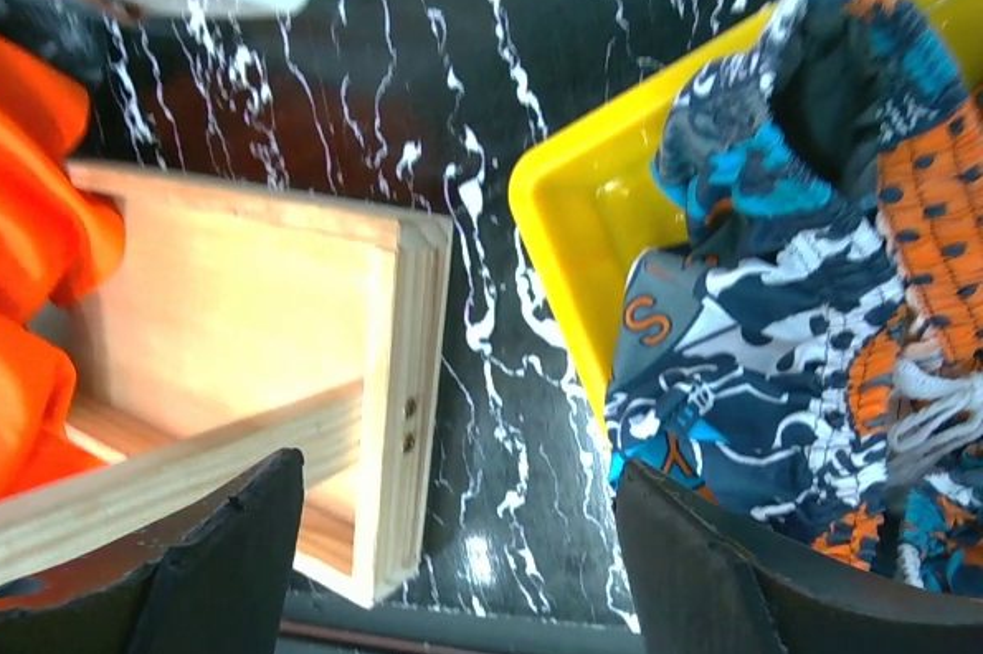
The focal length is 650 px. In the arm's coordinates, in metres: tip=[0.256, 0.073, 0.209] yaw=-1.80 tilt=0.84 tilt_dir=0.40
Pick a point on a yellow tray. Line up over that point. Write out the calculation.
Yellow tray: pixel (588, 207)
Where the gripper would land: (642, 364)
Gap right in the image ≈ -0.040 m
Gap up in the image ≈ 0.064 m
Image right, in the arm's axes = (cos(yaw), sin(yaw)) = (cos(-1.80), sin(-1.80)) = (-0.227, -0.974)
Image up, in the arm's axes = (-sin(yaw), cos(yaw)) = (0.974, -0.227)
Move = gap right × image right + gap up × image up = -0.040 × (-0.227, -0.974) + 0.064 × (0.974, -0.227) = (0.071, 0.024) m
Target = tip + move = (0.256, 0.073) + (0.071, 0.024) = (0.327, 0.097) m
Distance to move = √(0.071² + 0.024²) = 0.075 m
Already lined up (within 0.02 m)? 0.075 ≥ 0.02, so no
